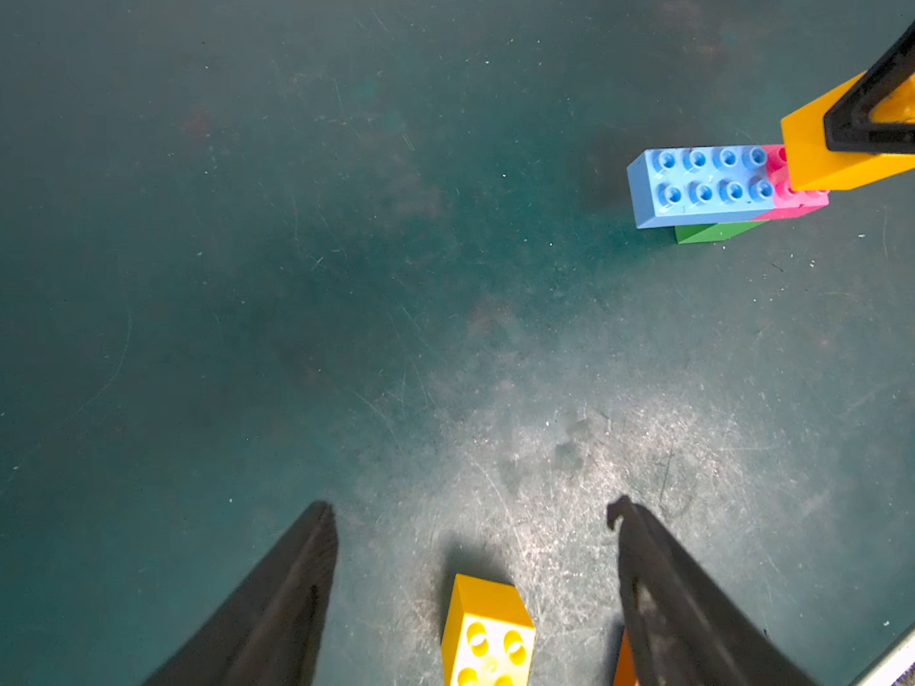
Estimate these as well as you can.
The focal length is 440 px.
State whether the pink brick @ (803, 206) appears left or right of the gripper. Right, judging by the image.
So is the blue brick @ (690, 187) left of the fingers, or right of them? Should be right.
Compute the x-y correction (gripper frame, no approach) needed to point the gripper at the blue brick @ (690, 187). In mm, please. In the gripper's own frame, pointing the fingers straight at the blue brick @ (690, 187) calls for a shift of 102 millimetres to the right and 35 millimetres up.
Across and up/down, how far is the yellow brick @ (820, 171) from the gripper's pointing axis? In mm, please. The alignment correction needed for the yellow brick @ (820, 171) in the end effector's frame is 141 millimetres to the right and 48 millimetres up.
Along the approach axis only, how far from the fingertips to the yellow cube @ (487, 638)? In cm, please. 3 centimetres along the approach axis.
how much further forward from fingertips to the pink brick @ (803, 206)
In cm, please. 14 centimetres in the pointing direction.
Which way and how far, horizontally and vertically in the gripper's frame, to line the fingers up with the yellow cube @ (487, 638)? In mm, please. Aligning the claw with the yellow cube @ (487, 638) in the gripper's frame takes 5 millimetres to the right and 111 millimetres down.
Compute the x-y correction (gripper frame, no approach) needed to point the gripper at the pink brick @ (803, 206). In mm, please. To line the gripper up with the pink brick @ (803, 206) in its own frame, it should move 158 millimetres to the right and 26 millimetres up.
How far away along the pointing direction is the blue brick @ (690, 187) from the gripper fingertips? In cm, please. Roughly 14 centimetres ahead of the tips.
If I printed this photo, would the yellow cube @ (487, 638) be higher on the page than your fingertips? No.
